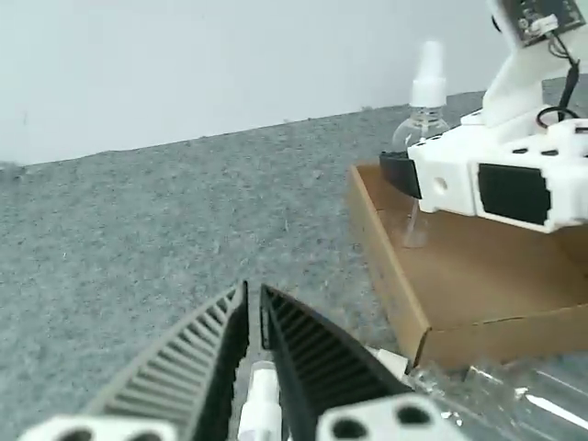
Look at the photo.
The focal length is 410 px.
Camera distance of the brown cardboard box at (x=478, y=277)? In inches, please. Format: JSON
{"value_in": 13.6}

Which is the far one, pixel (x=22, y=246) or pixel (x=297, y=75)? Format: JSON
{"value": "pixel (x=297, y=75)"}

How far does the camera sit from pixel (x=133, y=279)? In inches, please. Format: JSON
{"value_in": 14.6}

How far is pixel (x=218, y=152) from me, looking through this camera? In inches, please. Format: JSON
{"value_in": 19.4}

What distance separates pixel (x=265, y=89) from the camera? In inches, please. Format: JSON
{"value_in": 21.5}

